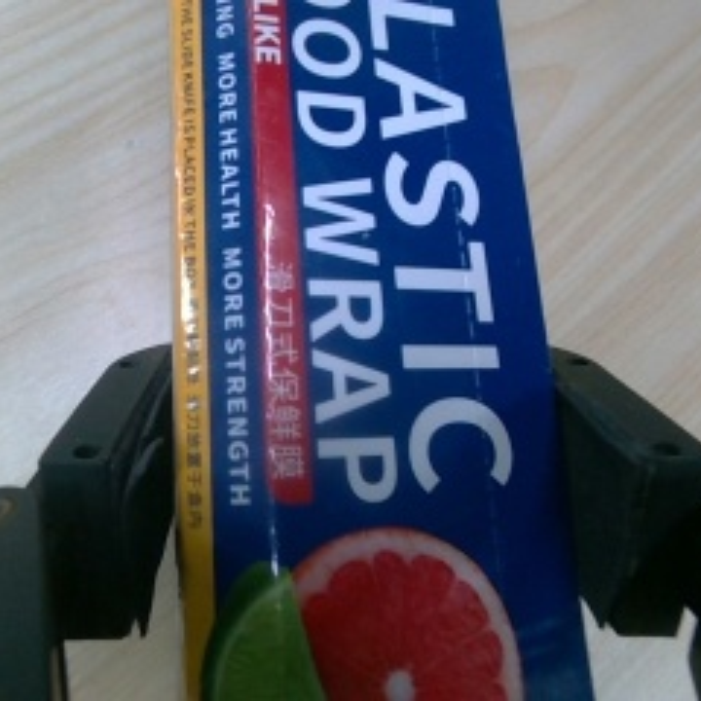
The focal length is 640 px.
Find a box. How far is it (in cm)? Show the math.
Location: (378, 576)
Edge pixels: (176, 356), (544, 345)
Span in the image = √((544 − 176)² + (356 − 345)²) = 368 px
Actual span ≈ 4.1 cm
Depth = focal length × actual span / span in the image = 640 × 4.1 / 368 = 7.1 cm
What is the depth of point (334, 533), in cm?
6.6
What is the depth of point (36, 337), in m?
0.126
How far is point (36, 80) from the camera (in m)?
0.138
